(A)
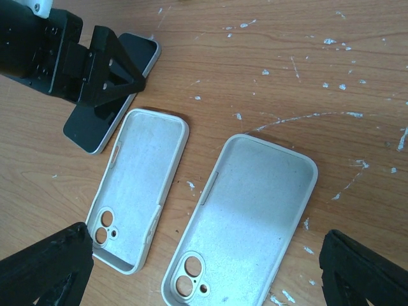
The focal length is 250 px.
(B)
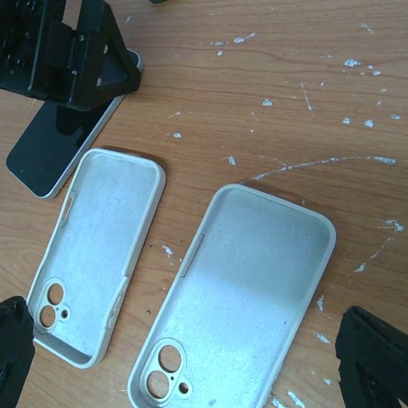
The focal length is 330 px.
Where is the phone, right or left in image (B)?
left
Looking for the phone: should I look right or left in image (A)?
left
